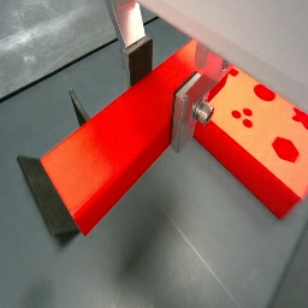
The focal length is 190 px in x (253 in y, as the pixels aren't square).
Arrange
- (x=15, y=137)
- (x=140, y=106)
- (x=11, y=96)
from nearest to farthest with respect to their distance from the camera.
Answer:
(x=140, y=106)
(x=15, y=137)
(x=11, y=96)

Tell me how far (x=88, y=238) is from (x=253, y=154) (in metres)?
0.244

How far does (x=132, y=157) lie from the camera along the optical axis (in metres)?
0.121

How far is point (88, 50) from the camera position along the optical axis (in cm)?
46.0

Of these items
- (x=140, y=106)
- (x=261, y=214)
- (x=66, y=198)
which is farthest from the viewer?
(x=261, y=214)

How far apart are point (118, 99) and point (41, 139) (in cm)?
26.2

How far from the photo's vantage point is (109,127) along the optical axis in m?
0.131

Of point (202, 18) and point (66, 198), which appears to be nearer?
point (202, 18)

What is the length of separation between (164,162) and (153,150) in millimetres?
181

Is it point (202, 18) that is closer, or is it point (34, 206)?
point (202, 18)

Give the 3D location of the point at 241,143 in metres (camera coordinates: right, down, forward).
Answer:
(0.131, -0.011, 0.269)

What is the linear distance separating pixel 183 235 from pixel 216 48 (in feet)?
0.726

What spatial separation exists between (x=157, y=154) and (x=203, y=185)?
17.5 centimetres

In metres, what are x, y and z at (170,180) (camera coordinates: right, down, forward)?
(0.031, 0.032, 0.299)

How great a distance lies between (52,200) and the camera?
25.7cm

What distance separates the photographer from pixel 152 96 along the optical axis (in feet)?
0.477

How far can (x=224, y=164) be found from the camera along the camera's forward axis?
1.011 ft

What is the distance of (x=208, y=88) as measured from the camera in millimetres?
124

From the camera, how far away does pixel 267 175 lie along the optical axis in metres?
0.253

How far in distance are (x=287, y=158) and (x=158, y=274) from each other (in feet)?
0.708

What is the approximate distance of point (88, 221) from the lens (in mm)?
113

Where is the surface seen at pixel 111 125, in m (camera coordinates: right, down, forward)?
(-0.027, -0.015, 0.132)
